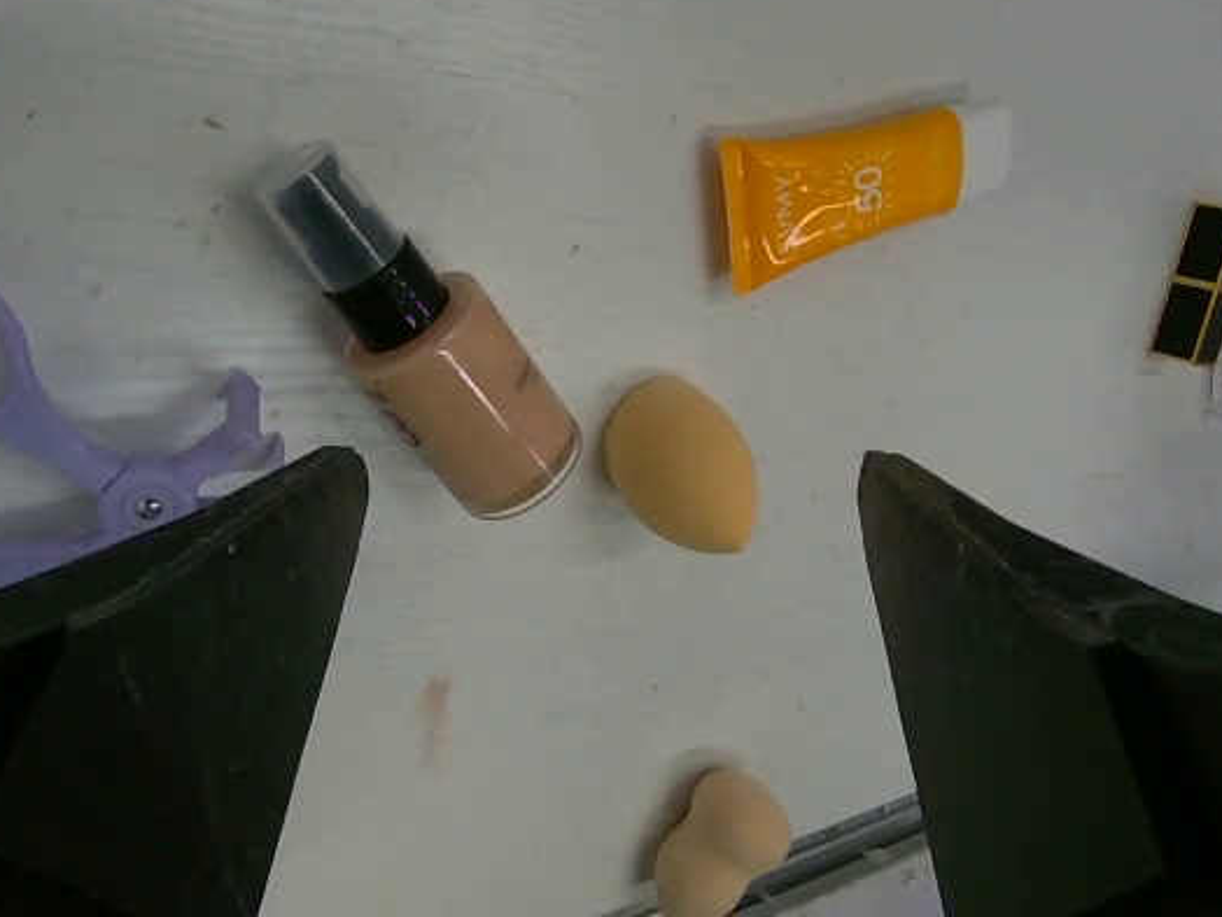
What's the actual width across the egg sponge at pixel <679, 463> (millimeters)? 54
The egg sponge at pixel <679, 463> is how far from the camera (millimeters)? 255
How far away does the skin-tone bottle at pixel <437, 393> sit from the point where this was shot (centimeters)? 20.3
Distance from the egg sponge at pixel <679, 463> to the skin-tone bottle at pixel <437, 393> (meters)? 0.079
